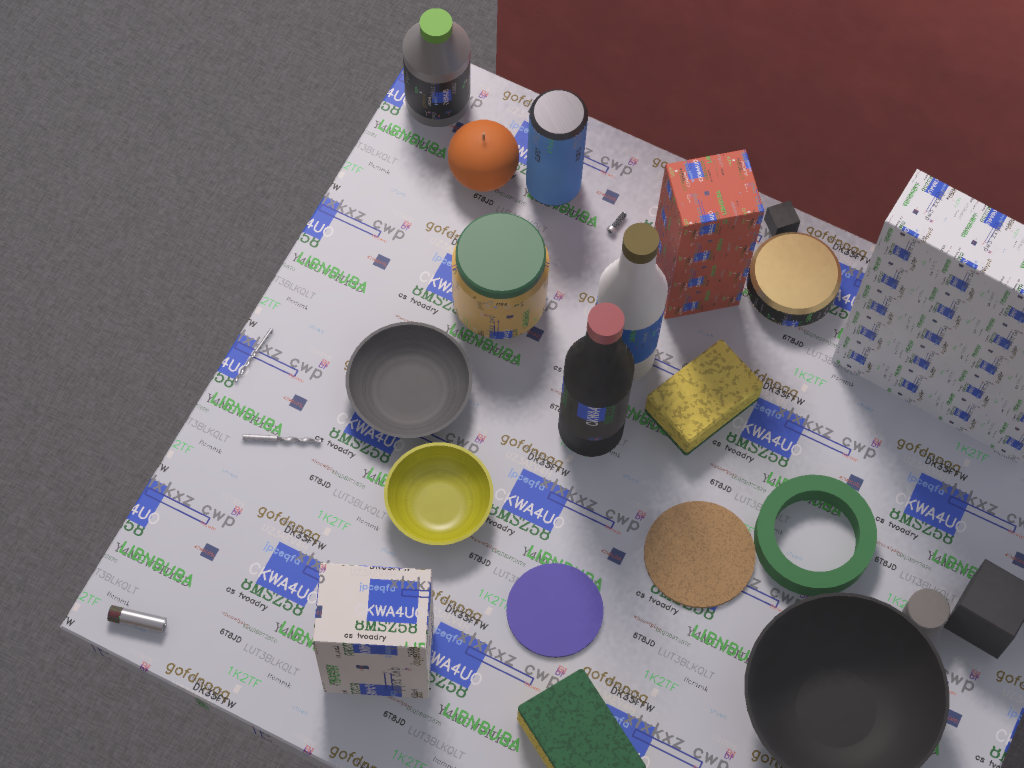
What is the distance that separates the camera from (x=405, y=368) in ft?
6.49

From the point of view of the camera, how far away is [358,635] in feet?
5.65

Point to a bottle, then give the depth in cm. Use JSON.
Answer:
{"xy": [637, 293], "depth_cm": 183.1}

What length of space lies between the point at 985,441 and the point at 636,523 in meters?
0.33

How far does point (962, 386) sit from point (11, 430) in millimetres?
1428

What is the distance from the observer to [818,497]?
1932 millimetres

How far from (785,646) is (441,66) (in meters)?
0.62

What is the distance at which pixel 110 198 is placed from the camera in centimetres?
299.1

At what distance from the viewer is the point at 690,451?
6.396ft

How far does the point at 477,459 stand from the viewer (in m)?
1.92

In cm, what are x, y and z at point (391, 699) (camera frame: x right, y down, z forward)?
(-10.4, 27.2, 185.9)

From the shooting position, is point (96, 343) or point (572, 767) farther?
point (96, 343)

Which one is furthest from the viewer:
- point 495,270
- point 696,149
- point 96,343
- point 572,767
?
point 96,343

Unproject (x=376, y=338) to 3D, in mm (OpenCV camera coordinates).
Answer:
(-124, -42, 1967)

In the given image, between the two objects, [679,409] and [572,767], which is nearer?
[572,767]

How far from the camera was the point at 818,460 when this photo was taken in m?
1.95

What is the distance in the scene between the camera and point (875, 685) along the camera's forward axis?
1.87 m

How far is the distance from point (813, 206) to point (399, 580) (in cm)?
89.5

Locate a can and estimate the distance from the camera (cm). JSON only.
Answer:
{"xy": [556, 146], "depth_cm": 194.2}
